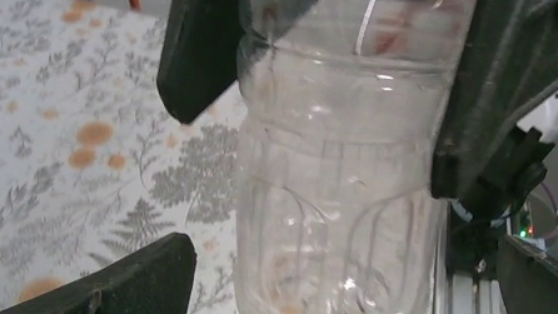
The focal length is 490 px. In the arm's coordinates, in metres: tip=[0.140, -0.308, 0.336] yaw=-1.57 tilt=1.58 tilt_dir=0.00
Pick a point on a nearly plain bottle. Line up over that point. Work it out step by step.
Nearly plain bottle: pixel (359, 3)
Where the gripper would land: (343, 244)
Offset right in the picture ~ -0.005 m, ignoring height (the point only appears right of the landing spot because of the viewpoint)
Offset up in the picture ~ 0.004 m
Picture right, in the arm's axes = (cos(yaw), sin(yaw)) = (cos(-1.57), sin(-1.57)) = (0.001, -1.000)
Picture up, in the arm's axes = (-sin(yaw), cos(yaw)) = (1.000, 0.001)
Move = offset right * picture right + offset up * picture up = -0.005 * (0.001, -1.000) + 0.004 * (1.000, 0.001) = (0.004, 0.005) m
Goal = tip + move = (0.140, -0.308) + (0.004, 0.005) = (0.144, -0.303) m
Length of the move = sqrt(0.004**2 + 0.005**2) = 0.006 m
Lined up before moving (within 0.02 m)? 0.006 < 0.02, so yes
